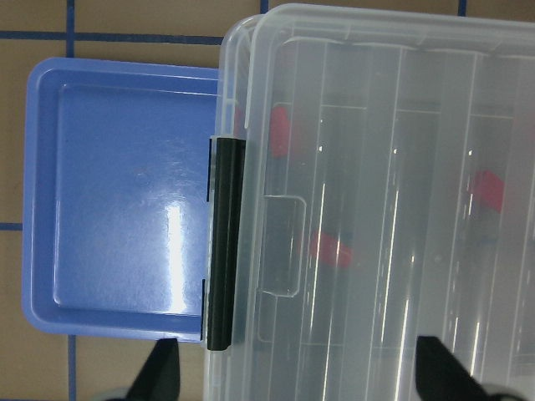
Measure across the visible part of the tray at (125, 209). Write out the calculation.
Physical size ~ 33.4 cm
Edges: (107, 336), (123, 62)
Size in the image = sqrt((123 - 107)**2 + (336 - 62)**2) = 274 px
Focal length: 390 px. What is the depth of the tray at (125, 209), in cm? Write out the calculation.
Depth = focal length * physical size / size in the image = 390 * 33.4 / 274 = 47.5 cm
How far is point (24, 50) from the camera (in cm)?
48.0
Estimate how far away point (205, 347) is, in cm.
32.9
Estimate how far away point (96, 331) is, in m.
0.477
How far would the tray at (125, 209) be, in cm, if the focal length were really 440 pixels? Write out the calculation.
Depth = focal length * physical size / size in the image = 440 * 33.4 / 274 = 53.6 cm
